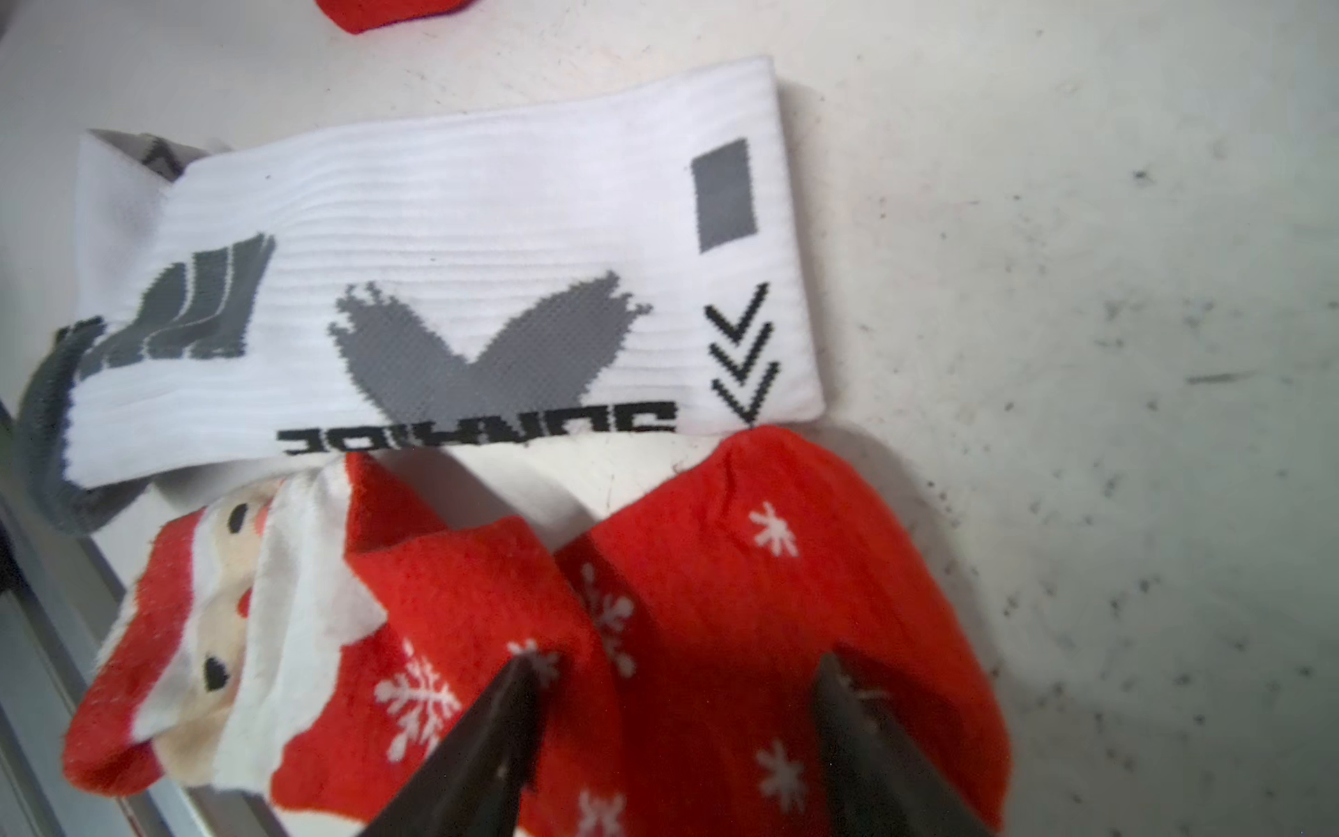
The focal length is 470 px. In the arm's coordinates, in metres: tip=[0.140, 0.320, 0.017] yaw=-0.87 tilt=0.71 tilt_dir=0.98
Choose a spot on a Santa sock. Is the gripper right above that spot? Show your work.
Santa sock: pixel (761, 593)
Where the gripper would land: (674, 681)
Error right in the image ≈ 0.018 m
Error up in the image ≈ 0.017 m
Image right, in the arm's axes = (cos(yaw), sin(yaw)) = (cos(-0.87), sin(-0.87)) = (0.645, -0.764)
Image up, in the arm's axes = (-sin(yaw), cos(yaw)) = (0.764, 0.645)
Move = error right × image right + error up × image up = 0.018 × (0.645, -0.764) + 0.017 × (0.764, 0.645) = (0.025, -0.003) m
Target = tip + move = (0.140, 0.320) + (0.025, -0.003) = (0.165, 0.317) m
Length of the move = √(0.025² + (-0.003)²) = 0.025 m
Lined up (within 0.02 m)? 0.025 ≥ 0.02, so no
